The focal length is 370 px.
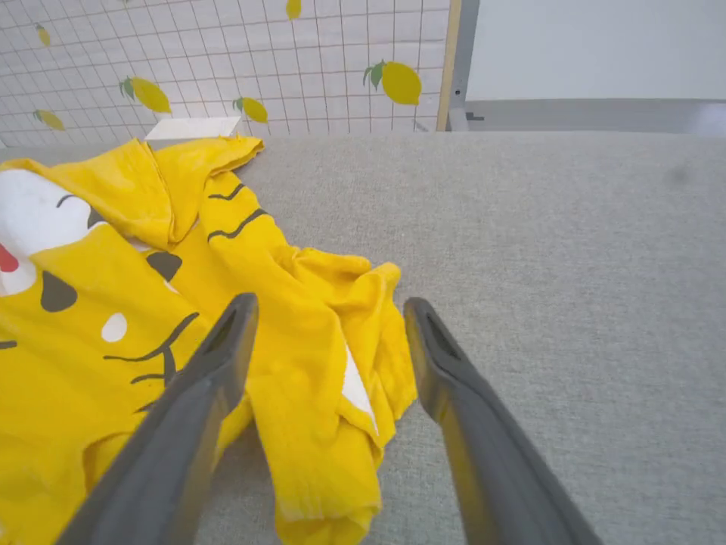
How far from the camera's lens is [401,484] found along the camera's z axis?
15.6 cm

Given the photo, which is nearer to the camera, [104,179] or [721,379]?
[721,379]

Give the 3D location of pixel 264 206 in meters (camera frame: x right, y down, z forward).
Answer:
(-0.074, -0.050, 0.276)

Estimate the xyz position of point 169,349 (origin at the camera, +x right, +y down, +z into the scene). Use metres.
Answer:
(-0.103, 0.041, 0.188)

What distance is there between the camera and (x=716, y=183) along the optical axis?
0.290 meters

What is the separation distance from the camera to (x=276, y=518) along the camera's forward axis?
0.144 metres

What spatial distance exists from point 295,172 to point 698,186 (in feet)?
0.970

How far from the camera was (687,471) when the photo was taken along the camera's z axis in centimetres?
16.0

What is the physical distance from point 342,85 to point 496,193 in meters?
0.618

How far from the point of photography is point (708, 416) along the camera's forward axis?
175 millimetres

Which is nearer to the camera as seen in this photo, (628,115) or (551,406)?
(551,406)

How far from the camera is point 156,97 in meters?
0.828

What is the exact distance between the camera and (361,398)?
150mm

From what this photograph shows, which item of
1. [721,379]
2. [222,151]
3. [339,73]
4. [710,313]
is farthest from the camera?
[339,73]

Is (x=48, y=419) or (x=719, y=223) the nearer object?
(x=48, y=419)

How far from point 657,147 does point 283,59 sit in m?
0.672

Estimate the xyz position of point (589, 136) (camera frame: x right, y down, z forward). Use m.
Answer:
(0.198, -0.119, 0.348)

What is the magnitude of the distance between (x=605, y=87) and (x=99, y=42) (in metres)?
1.149

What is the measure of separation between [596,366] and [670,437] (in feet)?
0.123

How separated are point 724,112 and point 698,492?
1157 millimetres

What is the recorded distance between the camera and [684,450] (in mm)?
165

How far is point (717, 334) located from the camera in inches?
7.96

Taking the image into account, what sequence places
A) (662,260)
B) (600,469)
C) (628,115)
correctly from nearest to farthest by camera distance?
(600,469), (662,260), (628,115)
